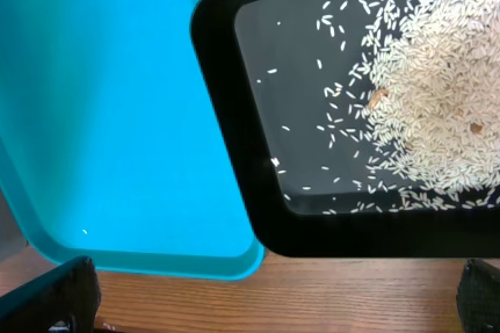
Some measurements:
The distance from the fingertips to the teal tray at (62, 46) is 12.4 in.
